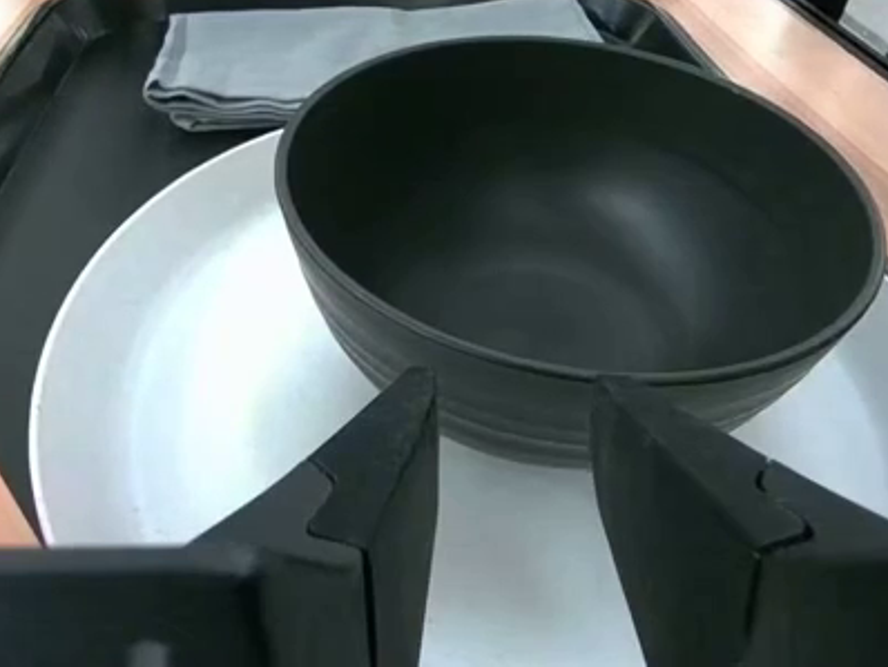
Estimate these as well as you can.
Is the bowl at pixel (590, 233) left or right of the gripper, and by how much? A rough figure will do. Something like 4 cm to the right.
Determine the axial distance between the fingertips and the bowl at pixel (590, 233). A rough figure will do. Approximately 14 cm.
